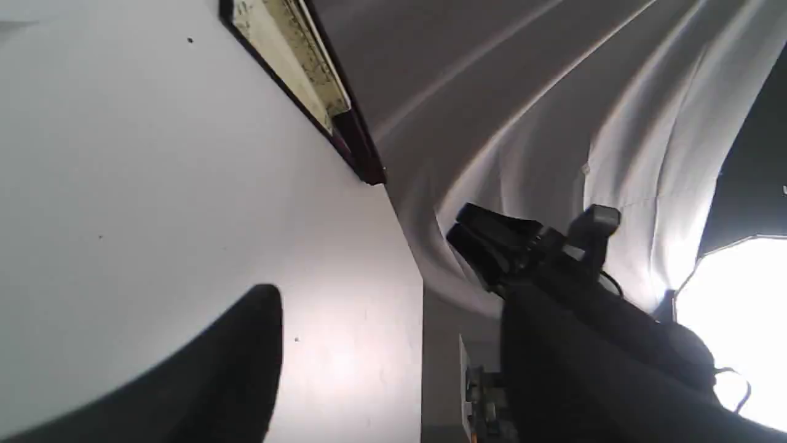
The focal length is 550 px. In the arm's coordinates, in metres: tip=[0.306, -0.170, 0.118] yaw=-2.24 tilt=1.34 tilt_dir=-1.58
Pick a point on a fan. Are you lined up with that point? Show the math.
Fan: pixel (295, 67)
Where the gripper would land, going straight down: left of the picture
Offset right in the picture ≈ 0.272 m
Offset up in the picture ≈ 0.235 m
Picture right, in the arm's axes = (cos(yaw), sin(yaw)) = (cos(-2.24), sin(-2.24)) = (-0.620, -0.784)
Picture up, in the arm's axes = (-sin(yaw), cos(yaw)) = (0.784, -0.620)
Move = offset right · picture right + offset up · picture up = 0.272 · (-0.620, -0.784) + 0.235 · (0.784, -0.620) = (0.016, -0.359) m
Target = tip + move = (0.306, -0.170) + (0.016, -0.359) = (0.322, -0.529) m
Distance to move = √(0.016² + (-0.359)²) = 0.359 m
Lined up (within 0.02 m)? 0.359 ≥ 0.02, so no
